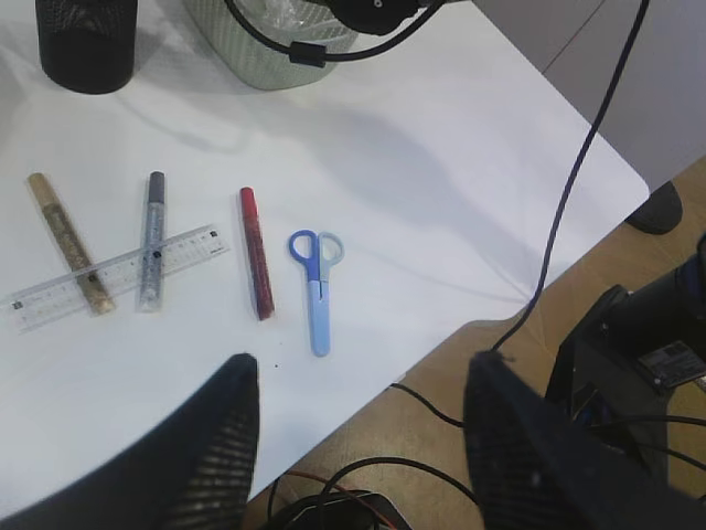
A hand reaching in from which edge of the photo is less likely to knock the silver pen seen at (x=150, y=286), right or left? Right
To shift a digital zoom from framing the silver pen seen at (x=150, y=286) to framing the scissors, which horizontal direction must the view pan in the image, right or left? Right
